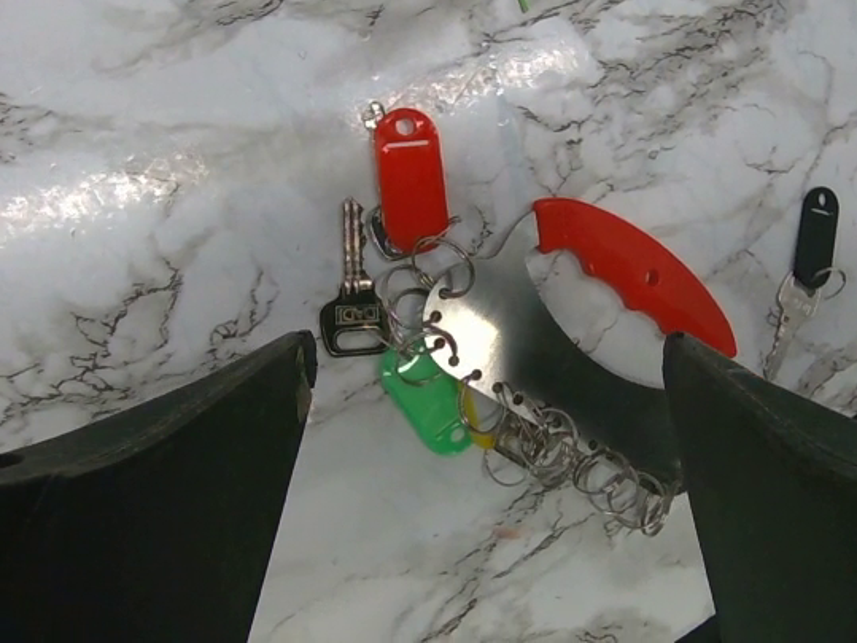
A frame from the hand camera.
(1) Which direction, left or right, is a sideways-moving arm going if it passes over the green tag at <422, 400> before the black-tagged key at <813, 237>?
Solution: right
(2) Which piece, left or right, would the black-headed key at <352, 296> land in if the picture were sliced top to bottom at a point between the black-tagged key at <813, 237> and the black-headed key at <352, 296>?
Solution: left
